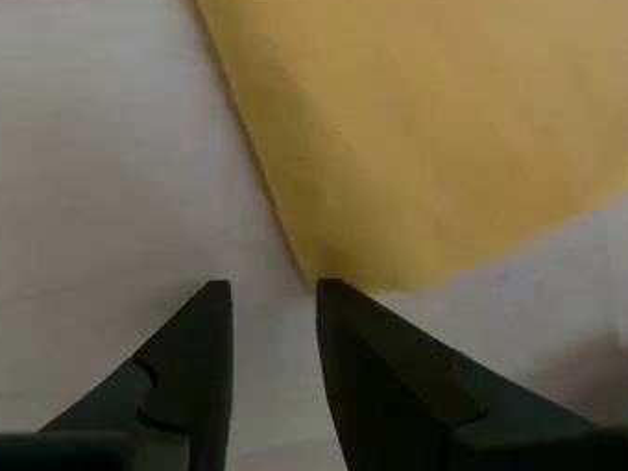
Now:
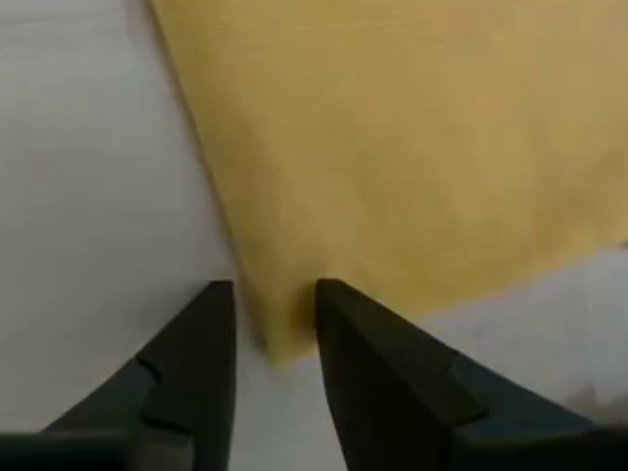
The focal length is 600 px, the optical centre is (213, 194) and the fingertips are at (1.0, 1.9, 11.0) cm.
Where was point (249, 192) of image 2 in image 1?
[285, 135]
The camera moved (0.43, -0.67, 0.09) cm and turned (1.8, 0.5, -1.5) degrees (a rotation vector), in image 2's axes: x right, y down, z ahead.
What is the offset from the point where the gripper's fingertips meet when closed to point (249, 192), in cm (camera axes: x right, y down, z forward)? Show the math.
In image 1: (285, 135)
Lens distortion: small
With the camera's turn undone = (285, 135) rotated by (-1.8, -0.5, 1.5) degrees = (281, 156)
Disparity in y = 156 - 192 = -36 px
Pixels from centre = 156 - 194 = -38 px
Depth = (focal length * move down - pixels from centre * move ahead) / disparity = (600 * (-0.67) - (-38) * 0.09) / (-36) = (-402 - (-3.42)) / (-36) = -398.58 / (-36) = 11.1 cm
Right of the camera = (x - centre x) * depth / focal length = (249 - 213) * 11.1 / 600 = 0.7 cm
Down from the camera = (y - centre y) * depth / focal length = (192 - 194) * 11.1 / 600 = 0.0 cm
Offset = (right, down, depth) - fingertips = (0.7, 0.0, 11.1) - (1.0, 1.9, 11.0) = (-0.3, -1.9, 0.1) cm
Would the fingertips close on that exact spot? maybe
